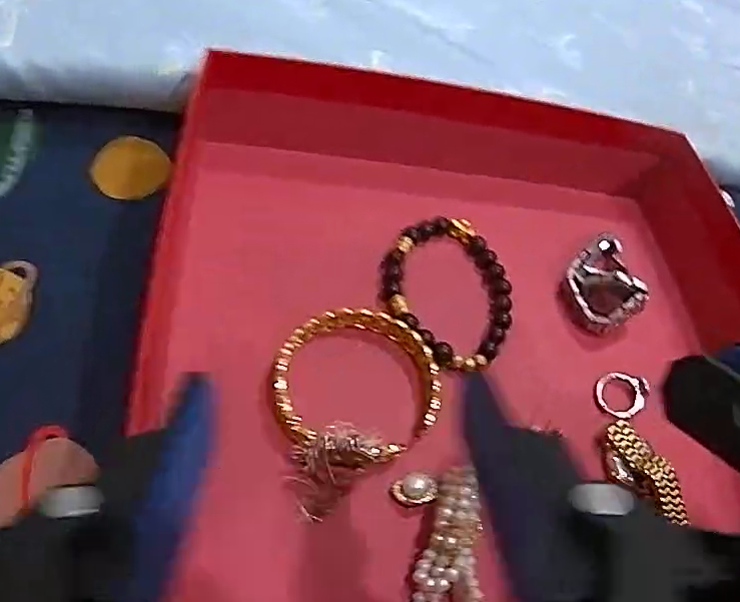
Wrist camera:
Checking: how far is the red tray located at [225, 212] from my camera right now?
Around 24.2 centimetres.

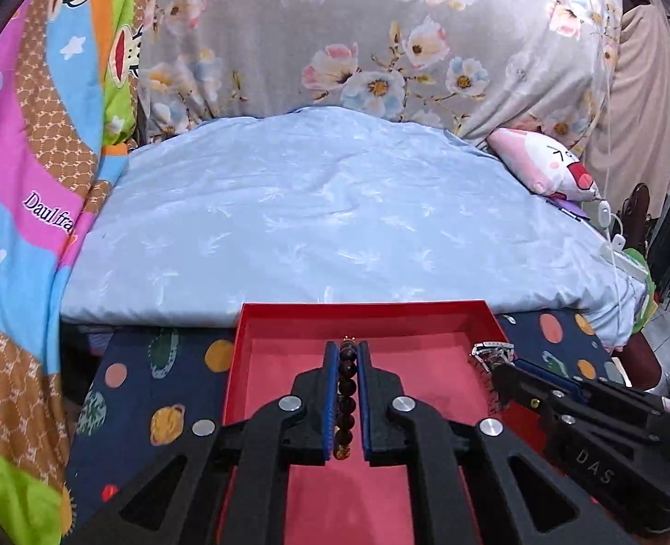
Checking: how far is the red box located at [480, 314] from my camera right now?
Around 26.8 centimetres.

